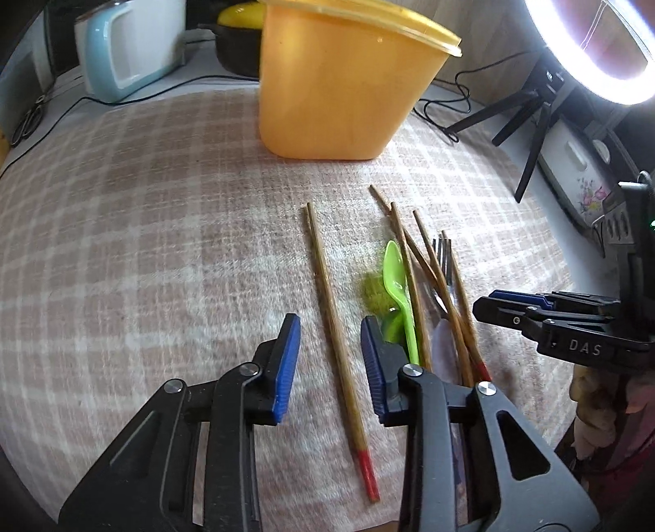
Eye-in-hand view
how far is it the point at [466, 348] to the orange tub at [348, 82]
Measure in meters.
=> 0.205 meters
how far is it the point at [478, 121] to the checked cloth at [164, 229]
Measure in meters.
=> 0.392 meters
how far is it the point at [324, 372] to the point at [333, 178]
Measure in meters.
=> 0.152 meters
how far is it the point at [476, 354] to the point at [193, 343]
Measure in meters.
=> 0.198 meters
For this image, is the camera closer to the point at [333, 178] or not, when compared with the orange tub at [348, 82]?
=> nope
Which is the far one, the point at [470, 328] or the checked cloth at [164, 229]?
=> the point at [470, 328]
